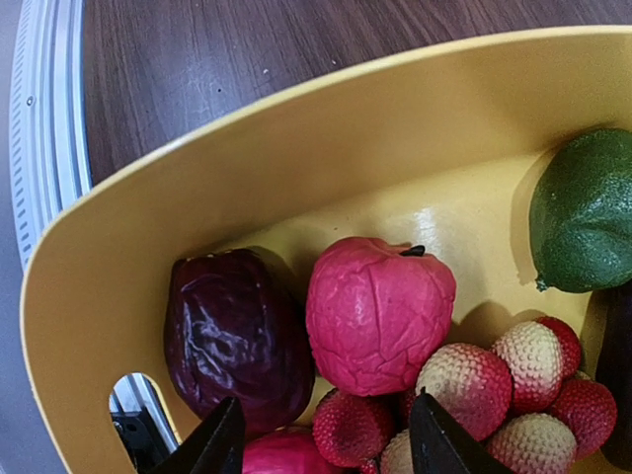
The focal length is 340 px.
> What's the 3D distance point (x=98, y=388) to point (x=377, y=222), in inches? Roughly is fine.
6 in.
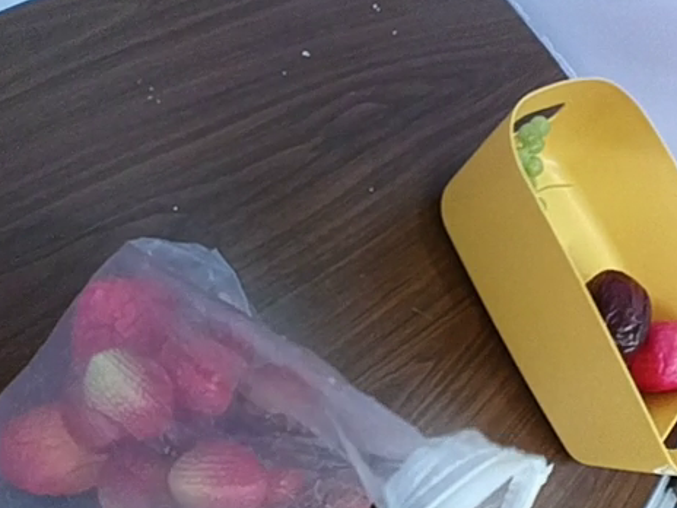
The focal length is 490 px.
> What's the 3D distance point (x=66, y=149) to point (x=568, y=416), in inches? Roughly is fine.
16 in.
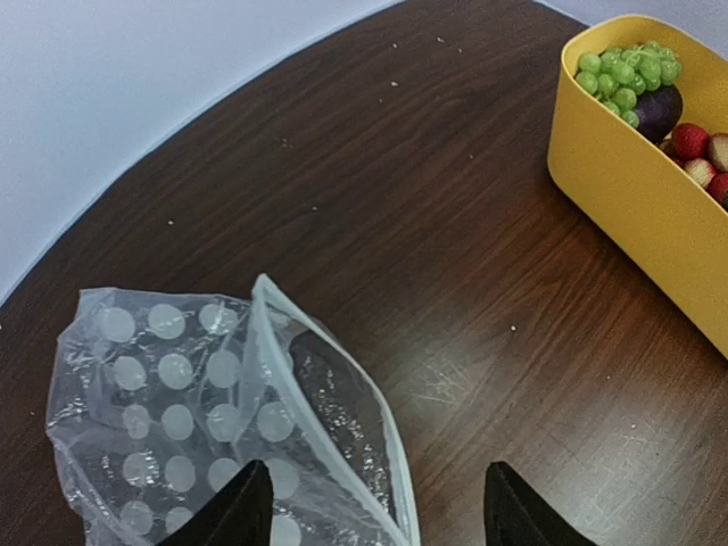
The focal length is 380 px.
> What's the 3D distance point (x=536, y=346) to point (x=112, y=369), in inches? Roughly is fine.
13 in.
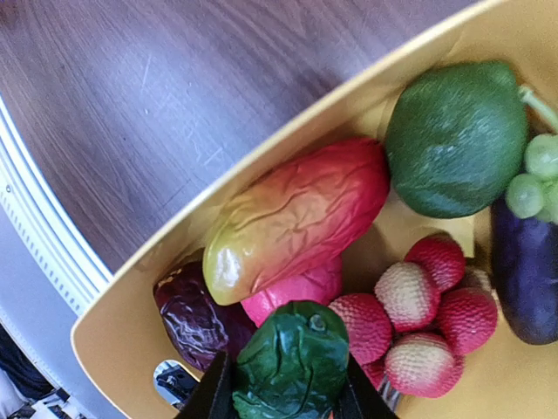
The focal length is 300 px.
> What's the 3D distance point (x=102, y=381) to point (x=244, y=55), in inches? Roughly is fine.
9 in.
